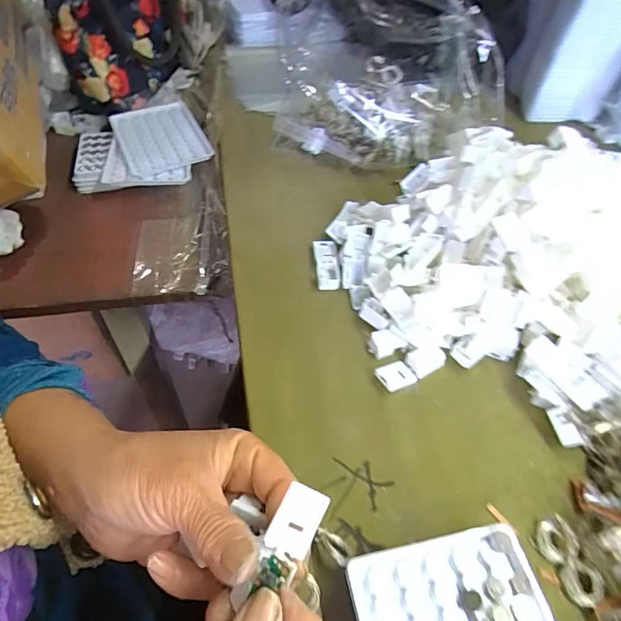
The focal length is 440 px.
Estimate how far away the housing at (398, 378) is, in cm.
32.6
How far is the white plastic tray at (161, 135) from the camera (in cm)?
53.8
